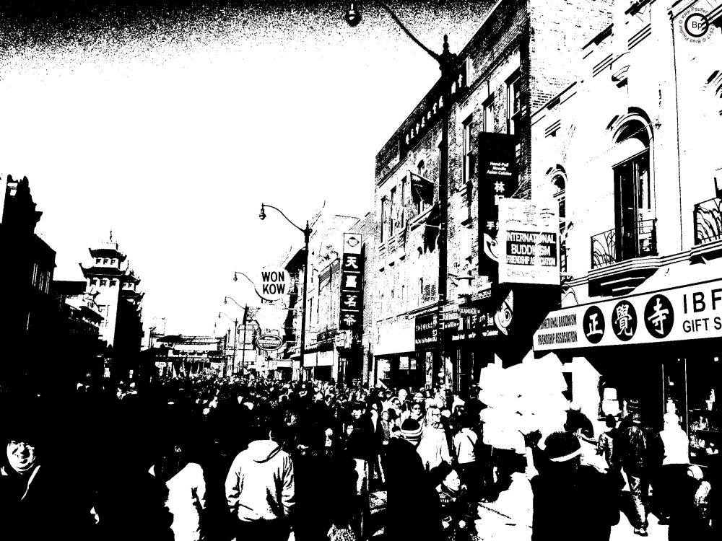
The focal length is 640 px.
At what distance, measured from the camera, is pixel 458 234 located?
930 inches

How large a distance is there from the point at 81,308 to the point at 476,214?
53601 millimetres

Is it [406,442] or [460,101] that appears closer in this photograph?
[406,442]

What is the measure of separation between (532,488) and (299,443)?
3760 mm

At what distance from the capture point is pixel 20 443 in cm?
570

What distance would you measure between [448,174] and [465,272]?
4775mm

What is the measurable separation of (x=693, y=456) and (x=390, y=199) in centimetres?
2178

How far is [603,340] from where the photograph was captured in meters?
14.4

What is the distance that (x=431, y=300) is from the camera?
25812 mm

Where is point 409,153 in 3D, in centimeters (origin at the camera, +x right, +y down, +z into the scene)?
(223, -544, 2980)

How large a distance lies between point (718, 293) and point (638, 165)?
4.47 meters

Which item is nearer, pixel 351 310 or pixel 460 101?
pixel 460 101

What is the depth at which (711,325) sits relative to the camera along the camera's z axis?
447 inches

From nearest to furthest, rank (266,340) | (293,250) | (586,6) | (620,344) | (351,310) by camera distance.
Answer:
(620,344), (586,6), (351,310), (266,340), (293,250)

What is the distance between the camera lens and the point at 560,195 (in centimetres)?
1769

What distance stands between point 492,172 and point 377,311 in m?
14.8

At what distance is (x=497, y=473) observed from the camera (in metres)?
11.1

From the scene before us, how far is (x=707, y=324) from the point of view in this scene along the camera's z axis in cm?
1142

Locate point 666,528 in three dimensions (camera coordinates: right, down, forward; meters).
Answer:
(4.06, 3.43, 8.53)

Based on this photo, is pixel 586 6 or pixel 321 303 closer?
pixel 586 6

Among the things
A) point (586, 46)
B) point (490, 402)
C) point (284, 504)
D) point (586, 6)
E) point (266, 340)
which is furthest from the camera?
point (266, 340)

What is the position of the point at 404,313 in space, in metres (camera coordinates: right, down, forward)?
(1.97, 1.94, 28.98)

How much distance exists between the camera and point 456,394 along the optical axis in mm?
20438
